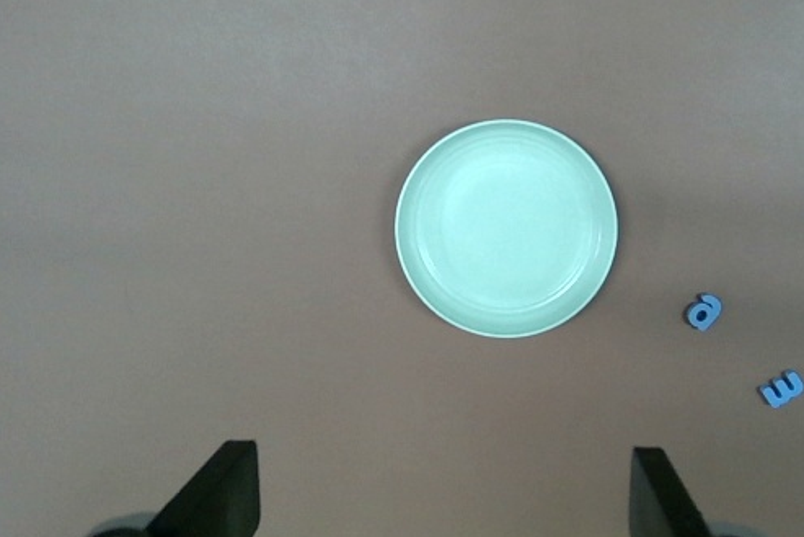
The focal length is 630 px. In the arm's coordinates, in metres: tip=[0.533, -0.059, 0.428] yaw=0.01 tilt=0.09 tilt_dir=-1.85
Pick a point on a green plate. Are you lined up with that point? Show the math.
Green plate: at (504, 222)
Where the gripper would land: (486, 227)
Error right in the picture ≈ 0.017 m
Error up in the picture ≈ 0.004 m
Picture right, in the arm's axes = (cos(yaw), sin(yaw)) = (cos(0.01), sin(0.01)) = (1.000, 0.010)
Picture up, in the arm's axes = (-sin(yaw), cos(yaw)) = (-0.010, 1.000)
Move = error right × picture right + error up × picture up = 0.017 × (1.000, 0.010) + 0.004 × (-0.010, 1.000) = (0.017, 0.004) m
Target = tip + move = (0.533, -0.059) + (0.017, 0.004) = (0.550, -0.055) m
Distance to move = √(0.017² + 0.004²) = 0.017 m
Lined up (within 0.02 m)? 0.017 < 0.02, so yes
